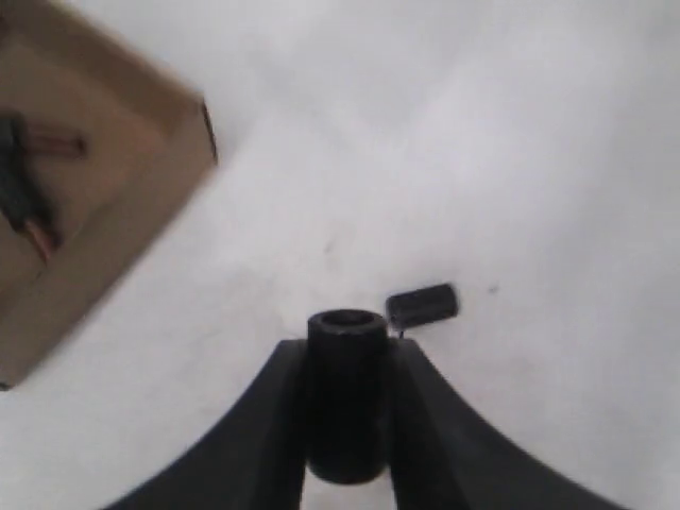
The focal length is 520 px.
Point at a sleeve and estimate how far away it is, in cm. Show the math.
Position in the image: (346, 409)
Edge pixels: (308, 397), (386, 397)
Span in the image = 386 − 308 = 78 px
Real span ≈ 1.6 cm
Depth = focal length × real span / span in the image = 520 × 1.6 / 78 = 10.7 cm
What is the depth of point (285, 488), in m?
0.084
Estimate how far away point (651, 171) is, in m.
0.404
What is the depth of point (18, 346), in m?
0.241
